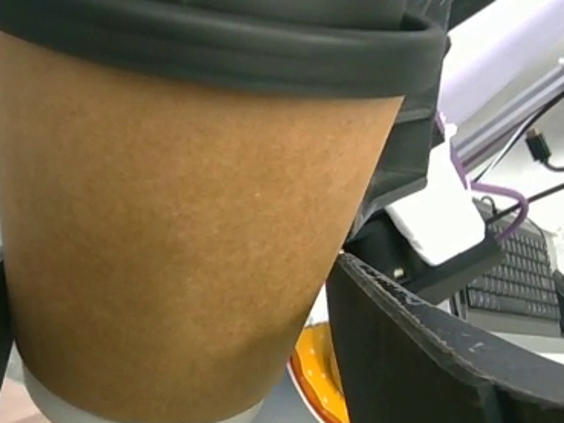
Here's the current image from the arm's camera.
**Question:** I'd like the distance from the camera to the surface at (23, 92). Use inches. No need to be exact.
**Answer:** Around 3 in.

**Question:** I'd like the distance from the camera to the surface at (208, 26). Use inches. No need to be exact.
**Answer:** Around 3 in.

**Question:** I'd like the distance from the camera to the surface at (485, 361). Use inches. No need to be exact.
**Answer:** Around 3 in.

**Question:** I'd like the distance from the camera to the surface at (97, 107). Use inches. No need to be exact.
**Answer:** Around 3 in.

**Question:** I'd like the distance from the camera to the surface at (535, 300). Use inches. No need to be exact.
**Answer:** Around 34 in.

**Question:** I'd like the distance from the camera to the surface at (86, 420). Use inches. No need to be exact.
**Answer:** Around 5 in.

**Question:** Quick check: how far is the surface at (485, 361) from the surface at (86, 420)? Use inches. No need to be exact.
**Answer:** Around 3 in.

